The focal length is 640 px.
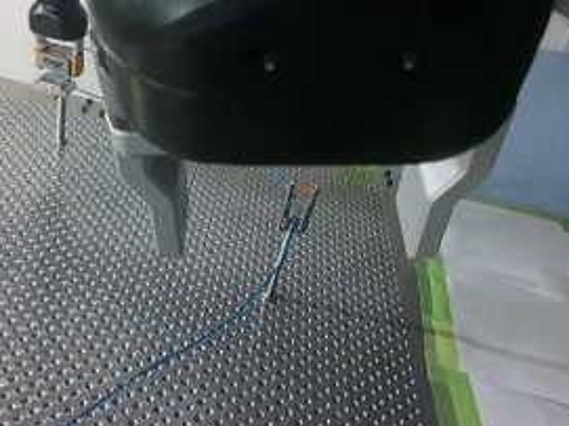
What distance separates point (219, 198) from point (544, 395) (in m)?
0.495

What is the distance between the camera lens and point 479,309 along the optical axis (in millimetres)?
885

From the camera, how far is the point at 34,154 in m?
0.904

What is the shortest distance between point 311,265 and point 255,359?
0.199 meters

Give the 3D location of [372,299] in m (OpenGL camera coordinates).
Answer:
(0.114, -0.112, -0.833)

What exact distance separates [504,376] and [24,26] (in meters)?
1.270

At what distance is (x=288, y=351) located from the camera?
0.719m

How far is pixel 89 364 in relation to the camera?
2.072 ft

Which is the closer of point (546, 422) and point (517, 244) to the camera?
point (546, 422)

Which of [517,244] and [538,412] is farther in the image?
[517,244]

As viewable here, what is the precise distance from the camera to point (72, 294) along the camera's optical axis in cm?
70.2

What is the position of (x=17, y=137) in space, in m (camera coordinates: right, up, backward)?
(-0.396, 0.112, -0.930)

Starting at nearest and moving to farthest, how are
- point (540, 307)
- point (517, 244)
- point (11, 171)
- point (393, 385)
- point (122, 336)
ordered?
point (122, 336), point (393, 385), point (11, 171), point (540, 307), point (517, 244)

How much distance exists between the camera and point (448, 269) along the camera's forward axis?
3.081 feet

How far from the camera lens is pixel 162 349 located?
2.205 feet

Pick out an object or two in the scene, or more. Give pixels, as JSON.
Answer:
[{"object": "blue cable", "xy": [196, 341]}, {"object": "clip", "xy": [297, 206]}]

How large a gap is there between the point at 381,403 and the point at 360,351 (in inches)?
2.93

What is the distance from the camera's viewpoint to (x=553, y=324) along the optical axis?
91.5cm
